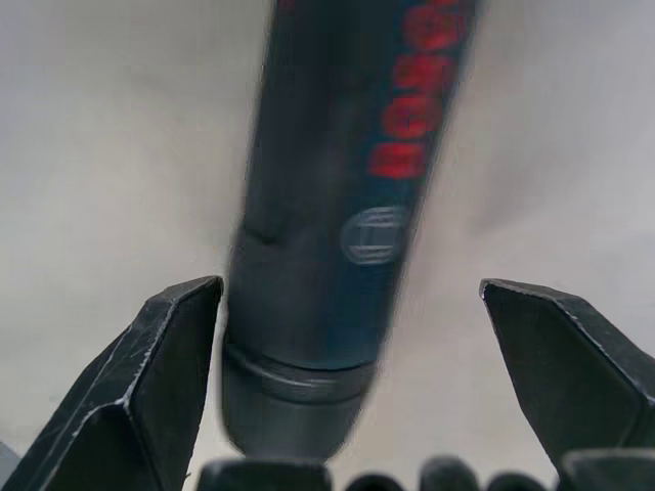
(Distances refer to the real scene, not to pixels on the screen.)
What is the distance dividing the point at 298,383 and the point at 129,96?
0.07 meters

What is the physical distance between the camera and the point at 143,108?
0.09 metres

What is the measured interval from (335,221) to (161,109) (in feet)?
0.16

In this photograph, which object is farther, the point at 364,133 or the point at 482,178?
the point at 482,178

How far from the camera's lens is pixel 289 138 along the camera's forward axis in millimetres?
70

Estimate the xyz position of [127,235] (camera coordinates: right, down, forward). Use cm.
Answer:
(-5.0, -0.3, 9.8)

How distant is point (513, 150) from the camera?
91 millimetres

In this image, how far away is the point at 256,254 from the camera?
3.17 inches

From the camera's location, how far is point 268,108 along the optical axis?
0.07 metres

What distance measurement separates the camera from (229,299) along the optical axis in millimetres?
89

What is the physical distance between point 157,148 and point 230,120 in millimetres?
19

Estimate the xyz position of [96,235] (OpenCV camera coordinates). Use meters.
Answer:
(-0.058, -0.003, 0.098)

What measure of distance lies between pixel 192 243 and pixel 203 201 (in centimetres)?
1.2

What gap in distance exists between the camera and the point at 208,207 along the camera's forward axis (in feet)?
0.31

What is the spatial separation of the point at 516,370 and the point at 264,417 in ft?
0.18

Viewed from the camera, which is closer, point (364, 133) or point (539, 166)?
point (364, 133)

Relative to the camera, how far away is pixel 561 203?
9.7 centimetres

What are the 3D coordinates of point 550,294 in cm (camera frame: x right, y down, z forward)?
(4.3, 0.9, 7.8)

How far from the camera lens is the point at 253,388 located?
3.39 inches

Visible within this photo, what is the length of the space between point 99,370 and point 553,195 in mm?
101
